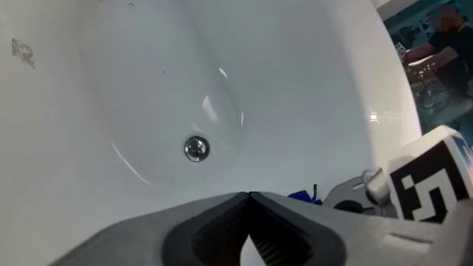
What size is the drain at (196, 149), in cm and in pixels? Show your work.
Real size ≈ 7.1 cm
Edges: (196, 135), (196, 162)
Apparent size = 162 - 135 = 27 px
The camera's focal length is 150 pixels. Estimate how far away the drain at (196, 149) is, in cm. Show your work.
Distance = focal length * real size / apparent size = 150 * 7.1 / 27 = 39.4 cm
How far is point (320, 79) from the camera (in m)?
0.293
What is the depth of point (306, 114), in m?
0.328
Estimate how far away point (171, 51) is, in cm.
35.7
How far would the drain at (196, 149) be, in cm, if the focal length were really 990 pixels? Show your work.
Distance = focal length * real size / apparent size = 990 * 7.1 / 27 = 260.3 cm
